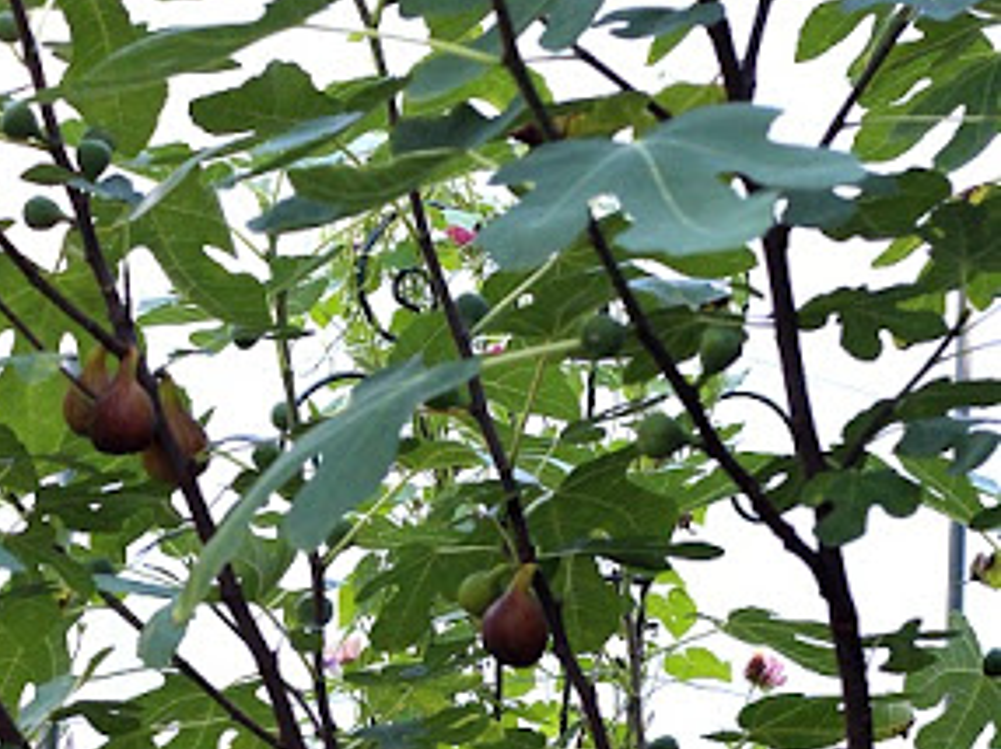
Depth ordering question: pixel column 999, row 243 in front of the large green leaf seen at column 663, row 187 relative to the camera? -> no
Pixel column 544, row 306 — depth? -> 2.92 meters
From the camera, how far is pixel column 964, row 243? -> 2.87 meters
